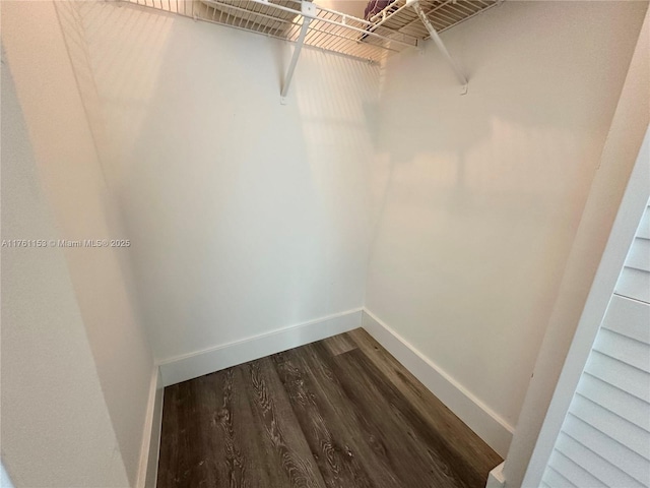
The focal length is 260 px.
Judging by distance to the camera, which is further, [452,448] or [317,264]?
[317,264]

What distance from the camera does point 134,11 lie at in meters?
1.02

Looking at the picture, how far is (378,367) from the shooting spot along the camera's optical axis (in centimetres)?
164

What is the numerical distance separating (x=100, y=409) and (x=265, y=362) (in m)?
1.08

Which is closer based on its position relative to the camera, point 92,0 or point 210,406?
point 92,0

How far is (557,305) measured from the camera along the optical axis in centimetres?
79

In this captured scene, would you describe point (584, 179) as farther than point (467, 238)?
No

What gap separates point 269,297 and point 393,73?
1.50 metres

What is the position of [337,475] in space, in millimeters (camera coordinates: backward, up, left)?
(-1074, -944, -52)

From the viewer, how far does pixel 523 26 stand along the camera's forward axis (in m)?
0.94

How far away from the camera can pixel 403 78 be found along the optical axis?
1.45 m

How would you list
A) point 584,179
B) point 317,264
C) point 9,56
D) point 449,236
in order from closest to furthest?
point 9,56, point 584,179, point 449,236, point 317,264

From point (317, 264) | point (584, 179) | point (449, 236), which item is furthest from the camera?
point (317, 264)

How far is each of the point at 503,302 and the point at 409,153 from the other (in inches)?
34.7

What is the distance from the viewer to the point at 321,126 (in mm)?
1471

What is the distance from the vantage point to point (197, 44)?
1125 millimetres

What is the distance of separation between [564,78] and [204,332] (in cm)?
189

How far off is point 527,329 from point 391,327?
2.73ft

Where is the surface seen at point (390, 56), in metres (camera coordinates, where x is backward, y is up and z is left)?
(-1.52, 1.08, -0.38)

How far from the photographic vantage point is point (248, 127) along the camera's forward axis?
1291 mm

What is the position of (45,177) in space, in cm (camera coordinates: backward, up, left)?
(-51, 13, 54)

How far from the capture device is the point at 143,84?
1.07 meters

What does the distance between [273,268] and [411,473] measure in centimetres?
115
